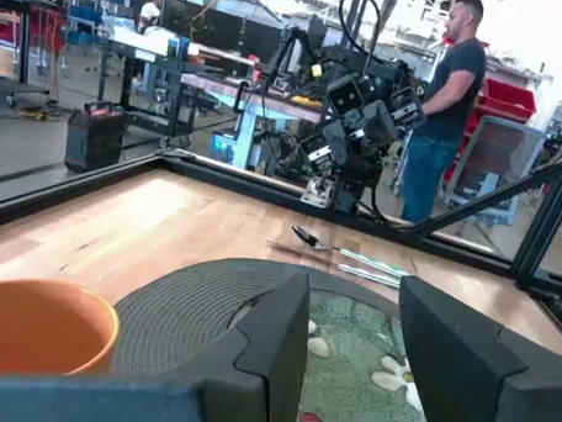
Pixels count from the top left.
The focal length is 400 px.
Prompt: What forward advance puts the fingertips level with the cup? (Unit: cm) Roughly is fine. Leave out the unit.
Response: 8

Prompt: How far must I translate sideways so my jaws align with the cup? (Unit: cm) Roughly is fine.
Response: 16 to the left

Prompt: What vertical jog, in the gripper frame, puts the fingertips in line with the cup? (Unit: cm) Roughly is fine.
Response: 7 down

